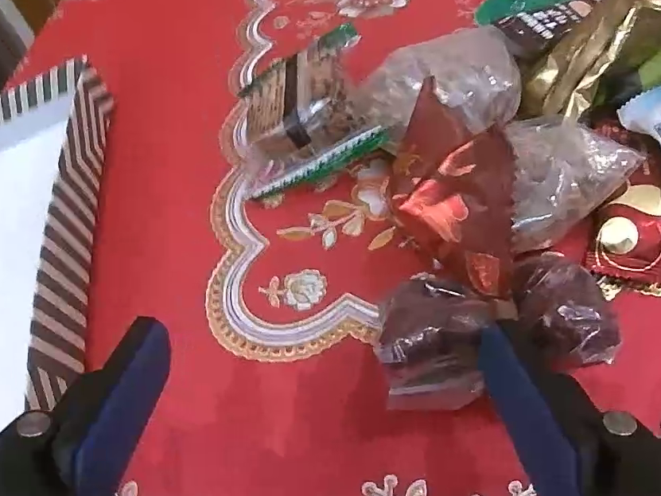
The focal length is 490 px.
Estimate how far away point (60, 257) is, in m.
0.183
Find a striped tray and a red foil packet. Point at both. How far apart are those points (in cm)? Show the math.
Striped tray: at (60, 308), depth: about 17.2 cm
Red foil packet: at (452, 179), depth: about 13.7 cm
Difference in the image plane: about 15.1 cm
Depth difference = 17.2 - 13.7 = 3.5 cm
Distance = sqrt(difference in the image plane^2 + depth difference^2) = sqrt(15.1^2 + 3.5^2) = 15.5 cm
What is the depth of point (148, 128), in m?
0.258
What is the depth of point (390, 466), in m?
0.137
